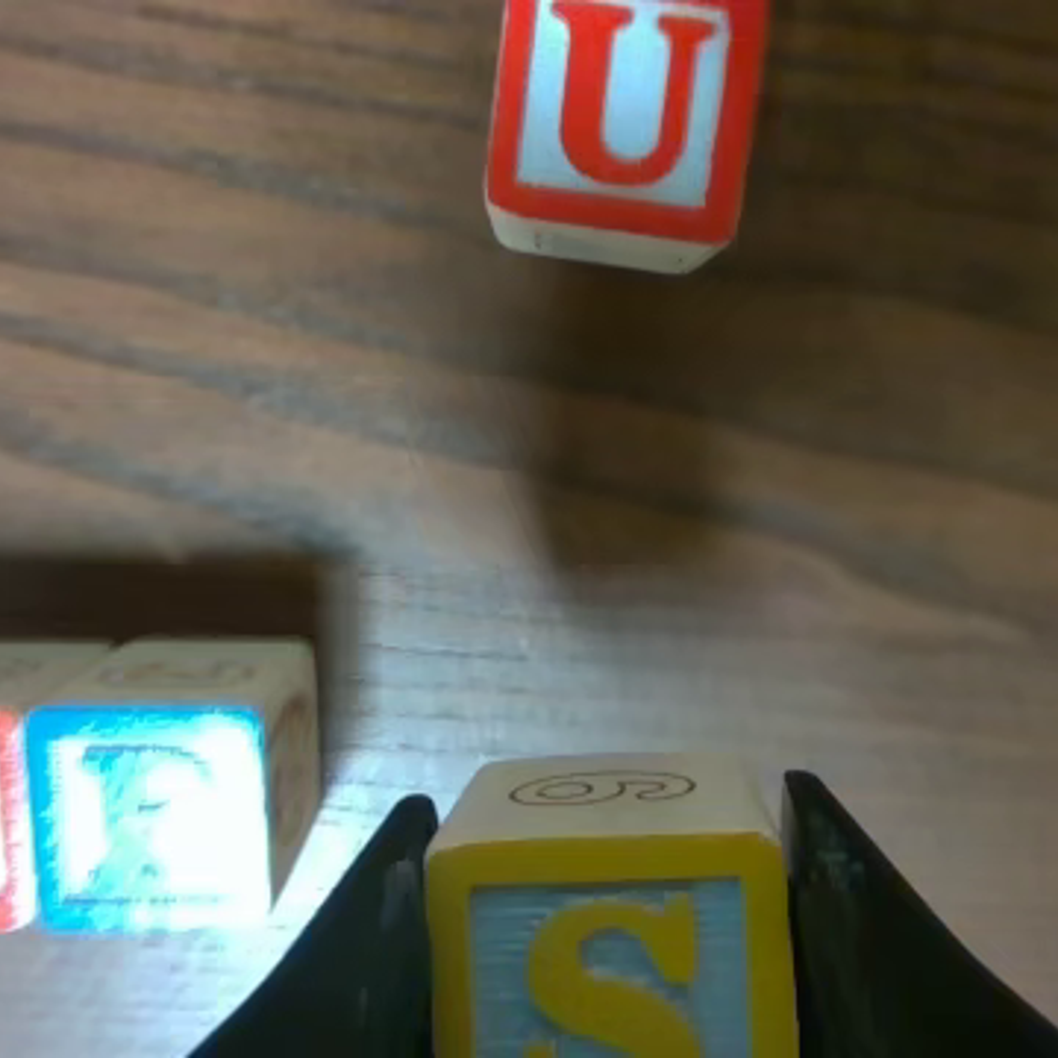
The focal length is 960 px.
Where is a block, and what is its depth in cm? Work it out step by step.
Location: (603, 868)
Edge pixels: (427, 906), (786, 906)
Span in pixels = 786 - 427 = 359 px
Real span: about 2.9 cm
Distance from the camera = focal length * real span / span in pixels = 960 * 2.9 / 359 = 7.8 cm
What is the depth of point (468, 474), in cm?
14.7
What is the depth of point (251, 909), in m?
0.123
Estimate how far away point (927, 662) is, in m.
0.154
